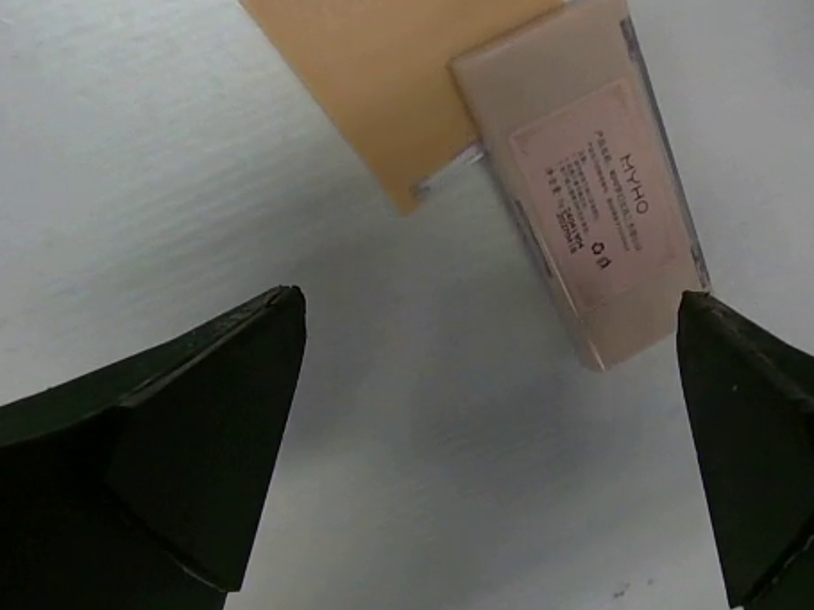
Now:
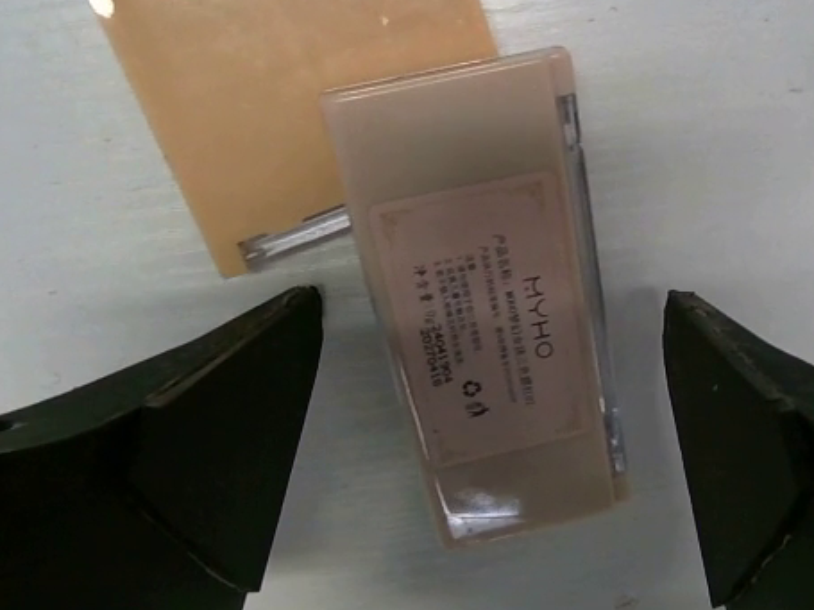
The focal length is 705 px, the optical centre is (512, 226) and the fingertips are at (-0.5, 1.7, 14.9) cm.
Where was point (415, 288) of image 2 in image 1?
[548, 185]
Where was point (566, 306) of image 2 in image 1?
[651, 171]
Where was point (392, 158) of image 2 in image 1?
[515, 95]
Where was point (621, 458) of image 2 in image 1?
[705, 275]
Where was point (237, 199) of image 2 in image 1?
[400, 155]
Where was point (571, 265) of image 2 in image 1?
[650, 140]
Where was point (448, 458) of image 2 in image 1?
[591, 303]
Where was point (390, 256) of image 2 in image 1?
[528, 166]
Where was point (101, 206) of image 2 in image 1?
[299, 185]
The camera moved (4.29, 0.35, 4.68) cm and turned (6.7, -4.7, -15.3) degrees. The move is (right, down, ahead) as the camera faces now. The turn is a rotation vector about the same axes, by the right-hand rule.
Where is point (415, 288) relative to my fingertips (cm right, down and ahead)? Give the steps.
In image 1: (548, 185)
Lens distortion: small
Corrected for the turn = (548, 185) rotated by (-6.7, 4.7, 15.3) degrees = (604, 285)
Disparity in x = 604 − 415 = 189 px
Pixels from centre = 604 − 512 = 92 px
Depth = (focal length × move right − pixels from centre × move ahead) / disparity = (705 × 4.29 − 92 × 4.68) / 189 = (3024.45 − 430.56) / 189 = 2593.89 / 189 = 13.7 cm
Right of the camera = (x − centre x) × depth / focal length = (415 − 512) × 13.7 / 705 = -1.9 cm
Down from the camera = (y − centre y) × depth / focal length = (288 − 226) × 13.7 / 705 = 1.2 cm
From the fingertips = (right, down, depth) − fingertips = (-1.9, 1.2, 13.7) − (-0.5, 1.7, 14.9) = (-1.4, -0.5, -1.2) cm
Is that point where the fingertips would close? maybe
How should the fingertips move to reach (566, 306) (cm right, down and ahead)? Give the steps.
In image 1: (651, 171)
Lens distortion: small
Corrected for the turn = (651, 171) rotated by (-6.7, 4.7, 15.3) degrees = (711, 300)
Disparity in x = 711 − 566 = 145 px
Pixels from centre = 711 − 512 = 199 px
Depth = (focal length × move right − pixels from centre × move ahead) / disparity = (705 × 4.29 − 199 × 4.68) / 145 = (3024.45 − 931.32) / 145 = 2093.13 / 145 = 14.4 cm
Right of the camera = (x − centre x) × depth / focal length = (566 − 512) × 14.4 / 705 = 1.1 cm
Down from the camera = (y − centre y) × depth / focal length = (306 − 226) × 14.4 / 705 = 1.6 cm
From the fingertips = (right, down, depth) − fingertips = (1.1, 1.6, 14.4) − (-0.5, 1.7, 14.9) = (1.6, -0.1, -0.5) cm
Is that point where the fingertips would close? yes
